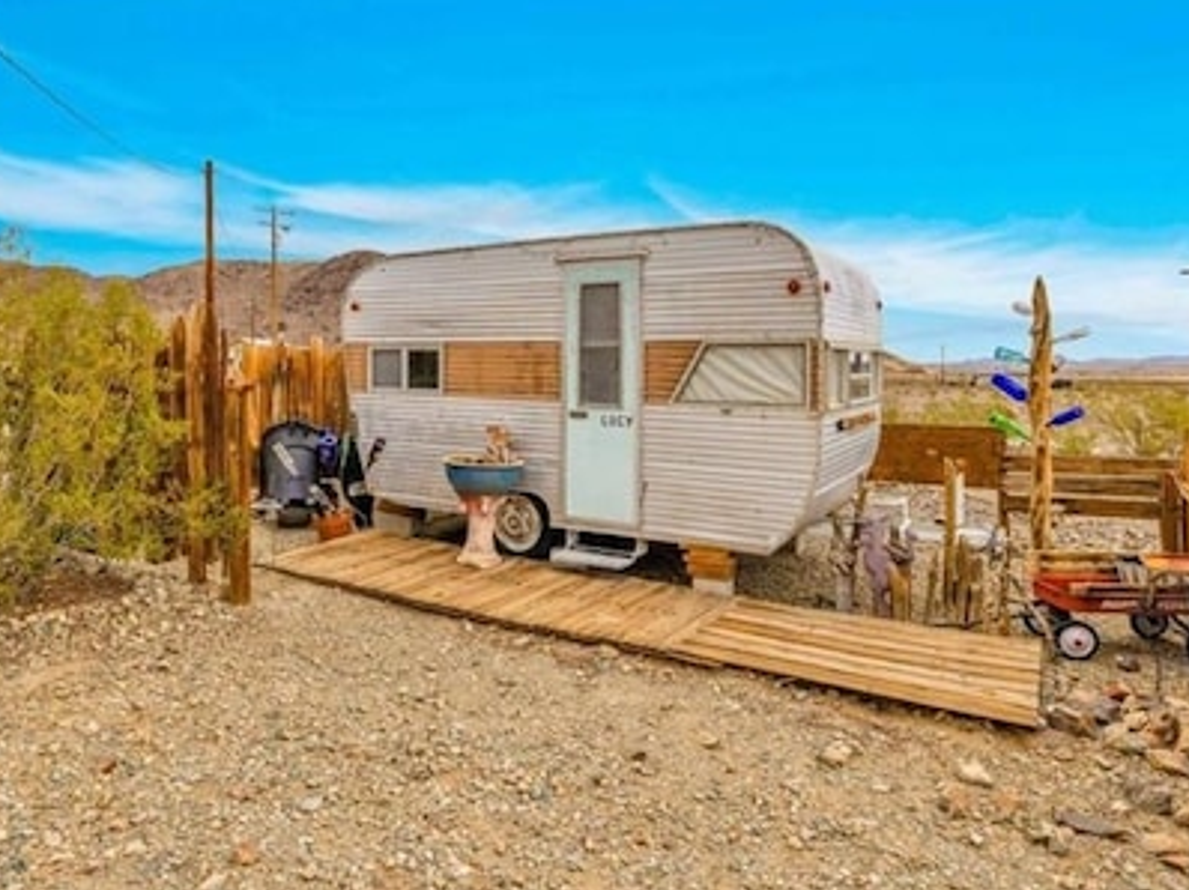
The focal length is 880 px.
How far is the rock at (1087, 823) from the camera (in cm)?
359.2
